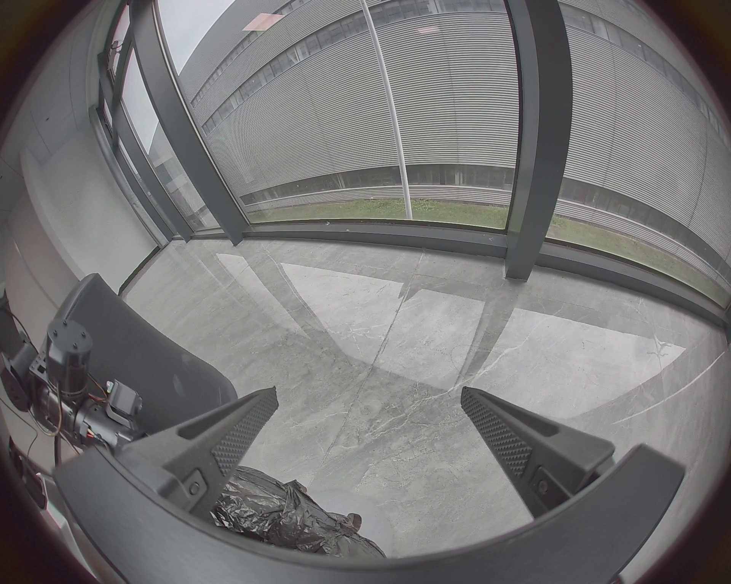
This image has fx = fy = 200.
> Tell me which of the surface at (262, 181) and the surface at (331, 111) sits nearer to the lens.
the surface at (331, 111)
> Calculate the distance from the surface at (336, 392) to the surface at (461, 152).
0.709 meters
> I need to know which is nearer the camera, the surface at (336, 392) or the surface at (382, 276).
the surface at (336, 392)
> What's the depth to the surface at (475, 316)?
0.438 meters
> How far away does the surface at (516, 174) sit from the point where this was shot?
0.419 meters
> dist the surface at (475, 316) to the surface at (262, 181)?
1.072 meters
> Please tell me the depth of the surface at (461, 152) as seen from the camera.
0.455 meters
